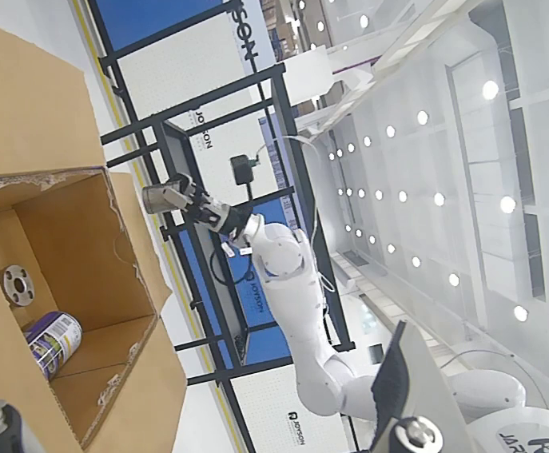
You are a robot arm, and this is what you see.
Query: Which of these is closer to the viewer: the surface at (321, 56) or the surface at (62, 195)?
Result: surface at (62, 195)
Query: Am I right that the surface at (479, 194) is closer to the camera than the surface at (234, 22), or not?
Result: nope
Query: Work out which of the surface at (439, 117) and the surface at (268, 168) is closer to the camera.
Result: surface at (268, 168)
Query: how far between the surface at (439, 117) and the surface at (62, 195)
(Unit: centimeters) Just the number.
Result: 567
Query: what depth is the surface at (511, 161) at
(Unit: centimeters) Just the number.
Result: 486
